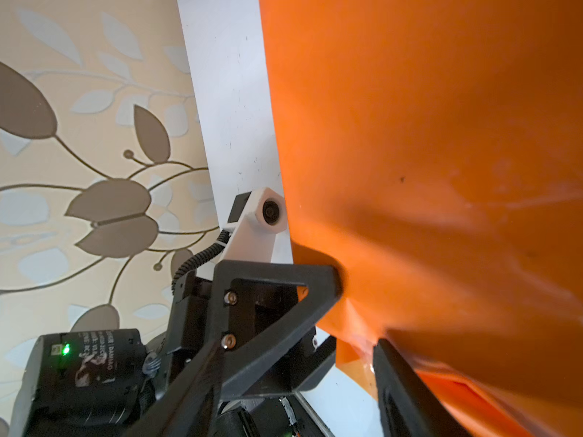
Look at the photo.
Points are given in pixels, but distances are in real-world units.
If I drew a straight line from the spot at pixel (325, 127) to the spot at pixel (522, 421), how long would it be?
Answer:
About 10.3 centimeters.
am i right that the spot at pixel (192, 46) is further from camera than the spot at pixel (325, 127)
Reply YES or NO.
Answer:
YES.
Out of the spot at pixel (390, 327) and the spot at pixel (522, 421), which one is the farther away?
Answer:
The spot at pixel (390, 327).
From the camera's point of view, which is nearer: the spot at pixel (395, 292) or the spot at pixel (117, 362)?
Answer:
The spot at pixel (395, 292).
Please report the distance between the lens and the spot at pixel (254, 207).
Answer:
About 19.6 centimeters.
